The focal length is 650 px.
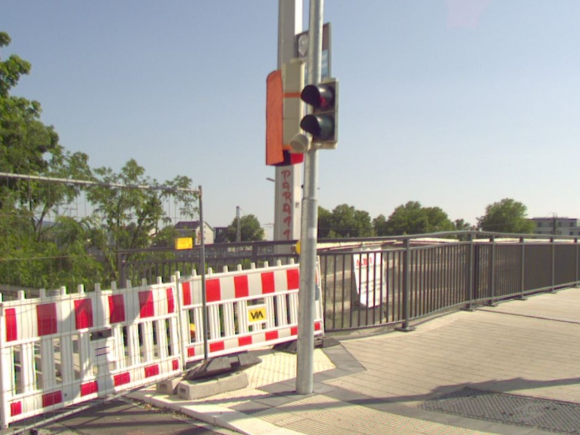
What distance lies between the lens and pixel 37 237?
1937cm

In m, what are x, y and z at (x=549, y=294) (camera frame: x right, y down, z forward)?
(5.86, 1.73, 15.68)

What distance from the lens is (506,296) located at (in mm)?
12848

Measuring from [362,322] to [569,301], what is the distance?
722 centimetres

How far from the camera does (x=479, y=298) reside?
38.2 ft

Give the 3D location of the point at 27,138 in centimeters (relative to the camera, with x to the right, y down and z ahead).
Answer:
(-773, -224, 1854)

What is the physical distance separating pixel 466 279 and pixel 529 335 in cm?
201

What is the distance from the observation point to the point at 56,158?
70.2ft

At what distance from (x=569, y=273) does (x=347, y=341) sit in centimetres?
891

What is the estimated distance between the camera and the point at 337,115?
5991mm

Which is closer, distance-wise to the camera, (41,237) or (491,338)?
(491,338)

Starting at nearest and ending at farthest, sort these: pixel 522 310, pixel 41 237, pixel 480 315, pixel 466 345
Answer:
1. pixel 466 345
2. pixel 480 315
3. pixel 522 310
4. pixel 41 237

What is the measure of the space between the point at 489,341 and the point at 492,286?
3.62m

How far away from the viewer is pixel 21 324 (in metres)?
10.5

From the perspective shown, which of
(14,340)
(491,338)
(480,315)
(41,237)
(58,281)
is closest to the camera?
(491,338)

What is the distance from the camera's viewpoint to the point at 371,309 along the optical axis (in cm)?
883

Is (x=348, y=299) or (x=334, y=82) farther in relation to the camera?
(x=348, y=299)

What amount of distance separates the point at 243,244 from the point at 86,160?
11364 millimetres

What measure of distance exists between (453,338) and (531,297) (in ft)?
21.2

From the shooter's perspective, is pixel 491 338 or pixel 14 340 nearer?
pixel 491 338

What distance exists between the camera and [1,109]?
21.4 metres

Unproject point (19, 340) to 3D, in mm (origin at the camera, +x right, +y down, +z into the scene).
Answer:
(-4317, 1911, 9989)

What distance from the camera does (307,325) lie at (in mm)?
6128
